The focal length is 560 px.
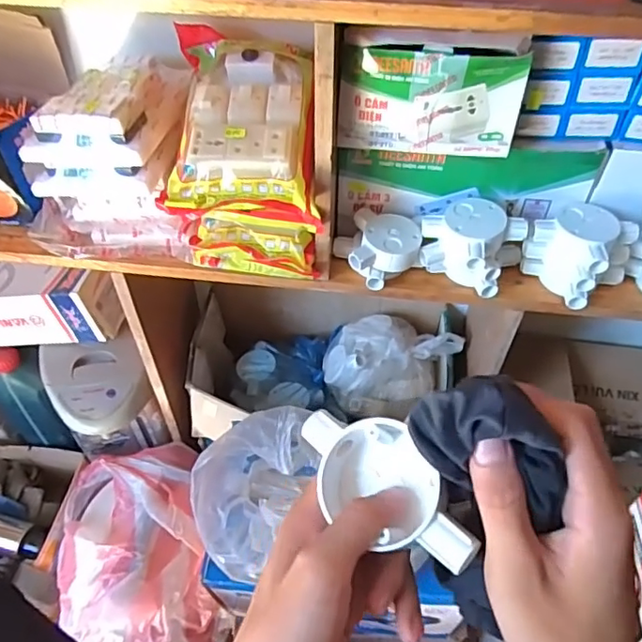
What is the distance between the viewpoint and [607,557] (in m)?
0.24

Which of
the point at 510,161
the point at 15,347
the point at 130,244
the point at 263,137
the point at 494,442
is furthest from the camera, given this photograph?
the point at 15,347

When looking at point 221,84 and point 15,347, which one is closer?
point 221,84

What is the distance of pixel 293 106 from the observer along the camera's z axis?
57.7 centimetres

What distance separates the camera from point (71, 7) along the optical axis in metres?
0.67

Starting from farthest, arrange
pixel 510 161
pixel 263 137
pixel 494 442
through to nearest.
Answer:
pixel 510 161 > pixel 263 137 > pixel 494 442

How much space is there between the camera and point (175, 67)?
2.176 ft

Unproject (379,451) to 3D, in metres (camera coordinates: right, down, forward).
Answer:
(0.033, 0.074, 0.316)

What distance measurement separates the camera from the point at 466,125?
538mm

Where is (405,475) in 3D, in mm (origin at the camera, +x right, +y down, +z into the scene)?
(47, 85, 308)

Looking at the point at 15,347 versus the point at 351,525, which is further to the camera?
the point at 15,347

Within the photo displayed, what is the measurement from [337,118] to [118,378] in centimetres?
53.6

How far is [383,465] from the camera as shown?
31.4 cm

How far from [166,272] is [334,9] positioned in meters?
0.37

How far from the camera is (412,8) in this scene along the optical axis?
1.407 ft

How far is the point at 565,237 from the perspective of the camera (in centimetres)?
58.9

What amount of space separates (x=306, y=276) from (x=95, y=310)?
0.38m

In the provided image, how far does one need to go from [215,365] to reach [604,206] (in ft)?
2.00

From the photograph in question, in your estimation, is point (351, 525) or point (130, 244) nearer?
point (351, 525)

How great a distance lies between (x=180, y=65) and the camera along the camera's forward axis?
2.188 ft

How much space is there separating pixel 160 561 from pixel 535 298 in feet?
2.11

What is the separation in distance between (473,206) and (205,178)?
28.7 cm

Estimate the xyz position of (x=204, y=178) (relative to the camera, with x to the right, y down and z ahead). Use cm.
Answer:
(-11.3, -13.8, 54.2)
